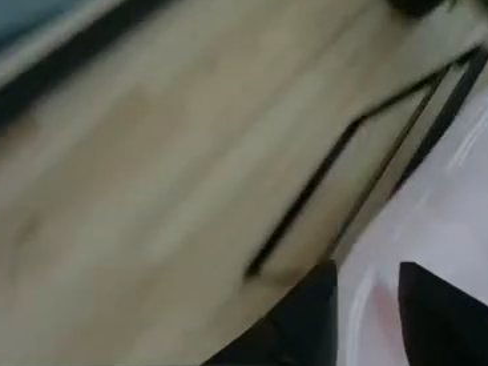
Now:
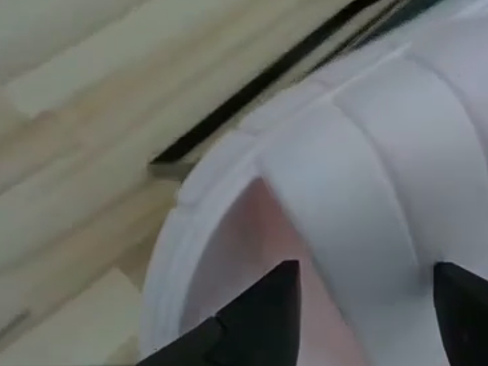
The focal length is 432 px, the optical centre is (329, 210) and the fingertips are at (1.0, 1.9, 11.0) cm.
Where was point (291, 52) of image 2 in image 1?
[322, 166]
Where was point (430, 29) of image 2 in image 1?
[432, 185]
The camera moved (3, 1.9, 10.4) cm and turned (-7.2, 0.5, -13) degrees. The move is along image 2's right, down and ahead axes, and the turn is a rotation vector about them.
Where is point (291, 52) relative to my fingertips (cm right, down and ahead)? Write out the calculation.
Match in image 1: (322, 166)
Lens distortion: small
With the camera's turn undone = (322, 166) rotated by (7.2, -0.5, 13) degrees = (335, 110)
Shift in y = 110 - 52 = 58 px
Pixels from centre = 110 - 210 = -100 px
Depth = (focal length × move down - pixels from centre × move ahead) / shift = (432 × 1.9 - (-100) × 10.4) / 58 = (820.8 - (-1040)) / 58 = 1860.8 / 58 = 32.1 cm
Right of the camera = (x - centre x) × depth / focal length = (291 - 329) × 32.1 / 432 = -2.8 cm
Down from the camera = (y - centre y) × depth / focal length = (52 - 210) × 32.1 / 432 = -11.7 cm
From the fingertips = (right, down, depth) - fingertips = (-2.8, -11.7, 32.1) - (1.0, 1.9, 11.0) = (-3.8, -13.6, 21.1) cm
Would closing now pinch that exact spot? no
